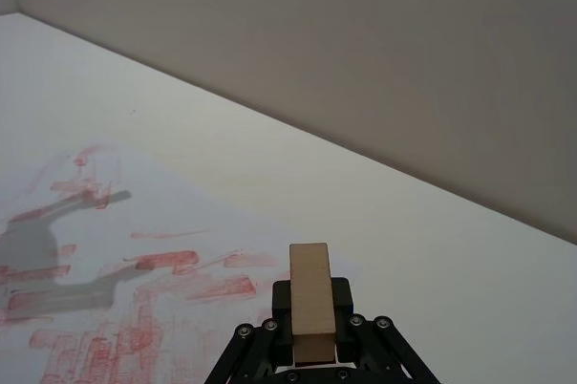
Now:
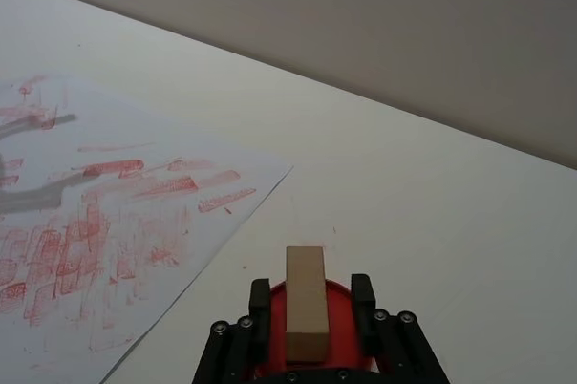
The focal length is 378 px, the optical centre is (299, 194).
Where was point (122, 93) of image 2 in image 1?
[176, 168]
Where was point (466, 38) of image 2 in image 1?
[550, 139]
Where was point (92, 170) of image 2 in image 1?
[145, 262]
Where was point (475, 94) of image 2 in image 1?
[555, 194]
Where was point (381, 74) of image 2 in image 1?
[447, 161]
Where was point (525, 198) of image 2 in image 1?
out of view
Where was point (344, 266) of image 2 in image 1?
out of view
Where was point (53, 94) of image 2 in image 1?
[107, 166]
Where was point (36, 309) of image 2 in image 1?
out of view
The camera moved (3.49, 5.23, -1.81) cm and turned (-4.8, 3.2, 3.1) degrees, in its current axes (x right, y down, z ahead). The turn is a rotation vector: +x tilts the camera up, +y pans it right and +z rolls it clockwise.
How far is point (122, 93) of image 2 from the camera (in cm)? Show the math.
In image 1: (176, 168)
Lens distortion: small
Corrected for the turn = (176, 168) rotated by (4.8, -3.2, -3.1) degrees = (149, 143)
Disparity in y = 143 - 93 = 50 px
Pixels from centre = 143 - 194 = -51 px
Depth = (focal length · move down - pixels from centre · move ahead) / disparity = (378 · 5.23 - (-51) · (-1.81)) / 50 = (1976.94 - 92.31) / 50 = 1884.63 / 50 = 37.7 cm
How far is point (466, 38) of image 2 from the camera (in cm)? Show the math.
In image 1: (550, 139)
Lens distortion: small
Corrected for the turn = (550, 139) rotated by (4.8, -3.2, -3.1) degrees = (520, 96)
Disparity in y = 96 - 38 = 58 px
Pixels from centre = 96 - 194 = -98 px
Depth = (focal length · move down - pixels from centre · move ahead) / disparity = (378 · 5.23 - (-98) · (-1.81)) / 58 = (1976.94 - 177.38) / 58 = 1799.56 / 58 = 31.0 cm
